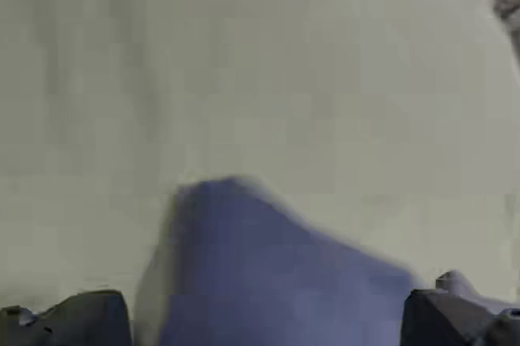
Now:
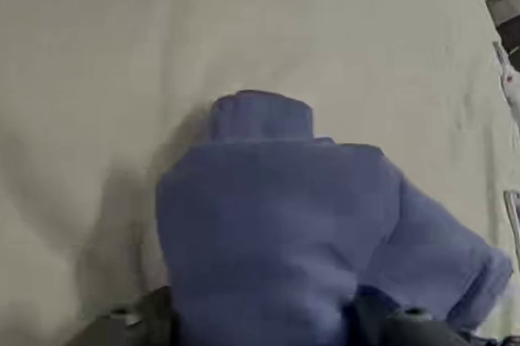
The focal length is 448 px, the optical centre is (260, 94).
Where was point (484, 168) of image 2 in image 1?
[517, 261]
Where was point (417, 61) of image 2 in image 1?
[471, 177]
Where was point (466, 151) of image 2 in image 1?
[503, 247]
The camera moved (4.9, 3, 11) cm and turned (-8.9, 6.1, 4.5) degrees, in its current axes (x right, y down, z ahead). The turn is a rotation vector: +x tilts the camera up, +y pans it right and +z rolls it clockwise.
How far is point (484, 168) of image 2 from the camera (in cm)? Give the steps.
Same point in image 1: (517, 261)
Lens distortion: too large to triangulate
Depth ≈ 41.5 cm
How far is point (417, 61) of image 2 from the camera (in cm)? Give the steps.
Same point in image 1: (471, 177)
Lens distortion: too large to triangulate
Depth ≈ 36.1 cm
